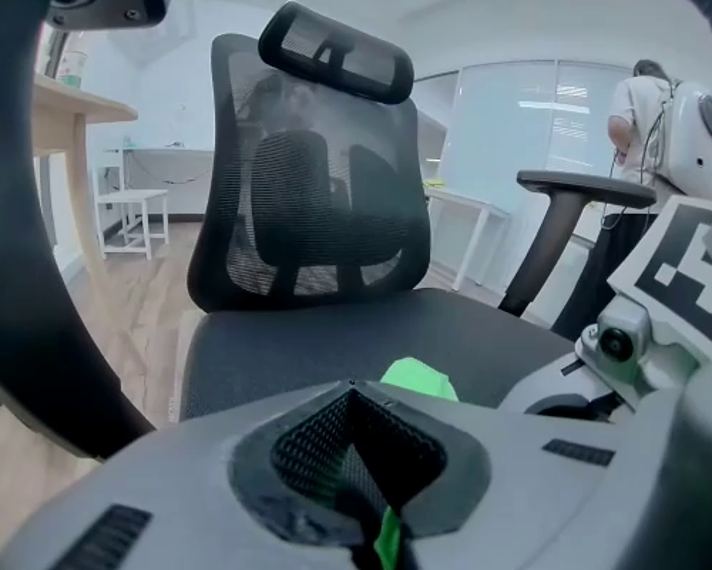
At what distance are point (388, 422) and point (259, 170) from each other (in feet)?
1.155

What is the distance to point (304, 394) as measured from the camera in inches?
3.72

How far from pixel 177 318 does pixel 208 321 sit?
84.1 centimetres

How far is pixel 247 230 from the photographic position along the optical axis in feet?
0.947

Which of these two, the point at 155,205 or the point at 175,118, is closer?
the point at 175,118

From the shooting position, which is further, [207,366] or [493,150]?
[493,150]

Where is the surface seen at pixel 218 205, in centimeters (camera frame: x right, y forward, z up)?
(-18.7, 25.1, 10.7)

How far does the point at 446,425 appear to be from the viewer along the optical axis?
0.065m

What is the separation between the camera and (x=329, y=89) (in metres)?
0.364

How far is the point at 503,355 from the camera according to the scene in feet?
0.835

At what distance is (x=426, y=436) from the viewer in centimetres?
6.3

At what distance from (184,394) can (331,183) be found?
37.1 centimetres

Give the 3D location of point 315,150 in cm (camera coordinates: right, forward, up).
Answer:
(-7.3, 34.6, 24.5)

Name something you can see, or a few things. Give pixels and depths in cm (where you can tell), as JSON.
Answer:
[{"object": "seat", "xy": [298, 339], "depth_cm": 25.2}, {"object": "mesh backrest", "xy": [313, 190]}, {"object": "cloth", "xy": [419, 379]}]

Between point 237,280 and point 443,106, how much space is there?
3510 millimetres

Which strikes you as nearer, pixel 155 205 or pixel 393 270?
pixel 393 270

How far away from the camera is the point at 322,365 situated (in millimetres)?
218

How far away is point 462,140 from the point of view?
2.026 metres
